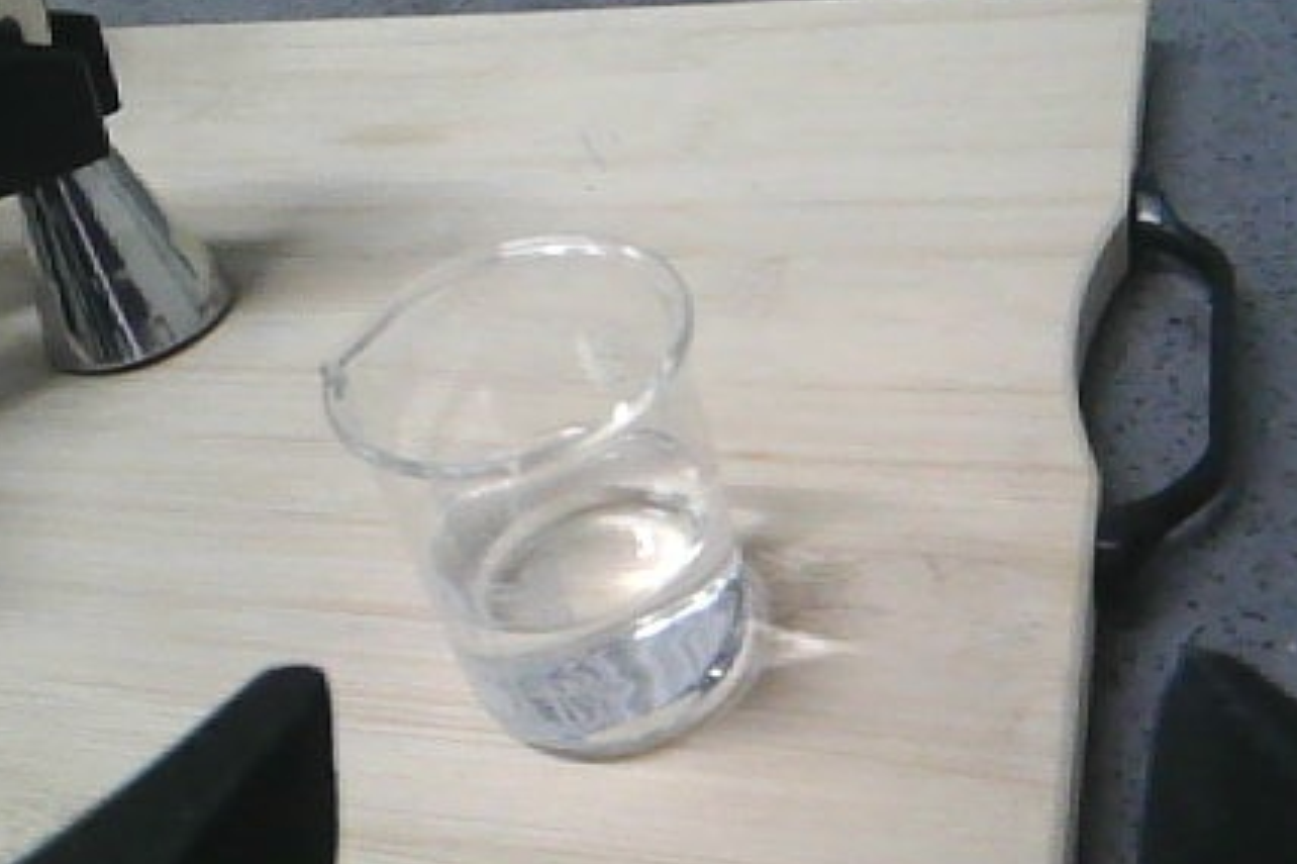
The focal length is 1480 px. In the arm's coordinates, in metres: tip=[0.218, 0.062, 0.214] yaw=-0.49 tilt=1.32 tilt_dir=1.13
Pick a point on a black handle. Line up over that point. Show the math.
Black handle: at (1137, 525)
Going straight down, the gripper lands: below the image
Offset right in the image ≈ 0.045 m
Offset up in the image ≈ 0.099 m
Image right, in the arm's axes = (cos(yaw), sin(yaw)) = (cos(-0.49), sin(-0.49)) = (0.882, -0.471)
Image up, in the arm's axes = (-sin(yaw), cos(yaw)) = (0.471, 0.882)
Move = offset right · image right + offset up · image up = 0.045 · (0.882, -0.471) + 0.099 · (0.471, 0.882) = (0.086, 0.066) m
Goal = tip + move = (0.218, 0.062) + (0.086, 0.066) = (0.304, 0.128) m
Length of the move = √(0.086² + 0.066²) = 0.108 m
Lined up before moving (within 0.02 m)? 0.108 ≥ 0.02, so no
